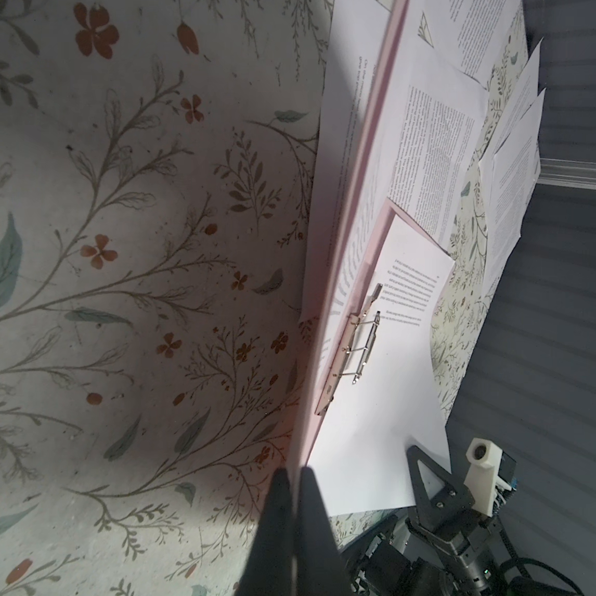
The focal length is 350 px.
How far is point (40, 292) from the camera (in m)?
0.143
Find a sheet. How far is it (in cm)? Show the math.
Position in the image: (361, 436)
Endpoints: (363, 510), (449, 258)
Apparent span = √((449 - 363)² + (510 - 258)²) = 266 px
Actual span ≈ 32.0 cm
Distance from the camera = focal length × actual span / apparent span = 350 × 32.0 / 266 = 42.1 cm
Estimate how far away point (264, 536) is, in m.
0.070
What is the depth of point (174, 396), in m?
0.208
